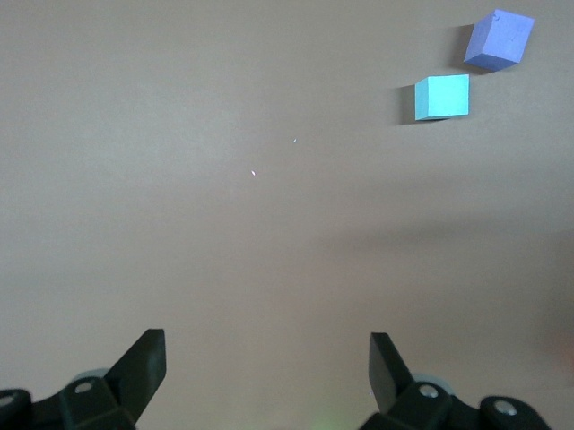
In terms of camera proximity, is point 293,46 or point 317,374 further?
point 317,374

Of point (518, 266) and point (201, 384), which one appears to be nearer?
point (518, 266)

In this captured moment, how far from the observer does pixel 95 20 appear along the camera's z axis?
1.835 ft

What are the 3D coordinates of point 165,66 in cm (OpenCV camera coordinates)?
(-20.6, -25.2, 57.2)

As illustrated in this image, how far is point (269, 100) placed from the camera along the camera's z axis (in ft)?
1.907

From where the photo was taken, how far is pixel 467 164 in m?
0.600

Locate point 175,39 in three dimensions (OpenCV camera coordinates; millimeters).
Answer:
(-187, -293, 564)

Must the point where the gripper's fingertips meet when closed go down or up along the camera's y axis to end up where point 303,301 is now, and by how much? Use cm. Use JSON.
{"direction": "down", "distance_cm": 9.1}

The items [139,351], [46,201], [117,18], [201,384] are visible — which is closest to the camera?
[139,351]

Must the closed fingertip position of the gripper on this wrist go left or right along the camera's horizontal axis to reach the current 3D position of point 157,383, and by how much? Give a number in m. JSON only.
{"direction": "left", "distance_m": 0.044}

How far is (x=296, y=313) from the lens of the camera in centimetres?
64.9

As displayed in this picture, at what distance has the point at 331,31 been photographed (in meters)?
0.562

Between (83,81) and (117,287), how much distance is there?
0.362m

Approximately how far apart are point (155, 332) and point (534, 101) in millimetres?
686

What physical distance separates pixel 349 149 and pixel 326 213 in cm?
11.8

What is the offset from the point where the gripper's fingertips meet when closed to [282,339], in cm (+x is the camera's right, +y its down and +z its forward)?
(-0.3, 16.6, 49.4)

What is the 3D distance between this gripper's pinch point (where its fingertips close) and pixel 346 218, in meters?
0.470

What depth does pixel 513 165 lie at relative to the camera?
60.0 cm

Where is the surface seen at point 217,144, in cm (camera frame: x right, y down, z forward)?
(-12.4, -12.7, 59.4)

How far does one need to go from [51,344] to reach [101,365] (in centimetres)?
10.3

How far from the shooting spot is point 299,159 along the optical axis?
1.964 feet

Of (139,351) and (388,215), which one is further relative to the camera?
(388,215)

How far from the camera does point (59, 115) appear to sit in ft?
1.921

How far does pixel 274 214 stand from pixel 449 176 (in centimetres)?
31.3

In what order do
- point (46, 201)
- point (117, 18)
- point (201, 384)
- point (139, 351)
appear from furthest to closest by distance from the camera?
1. point (201, 384)
2. point (46, 201)
3. point (117, 18)
4. point (139, 351)

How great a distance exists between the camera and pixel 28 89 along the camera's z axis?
57.8 centimetres

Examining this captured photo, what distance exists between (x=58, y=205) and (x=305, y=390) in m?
0.573
